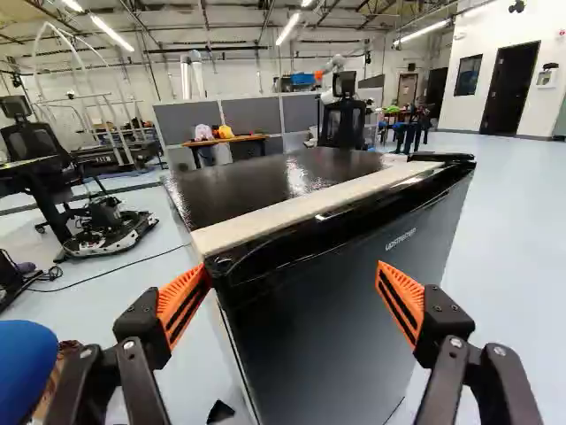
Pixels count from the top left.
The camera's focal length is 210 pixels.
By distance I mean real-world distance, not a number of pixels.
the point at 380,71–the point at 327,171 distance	27.3 feet
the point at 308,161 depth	1.5 feet
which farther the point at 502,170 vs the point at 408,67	the point at 408,67
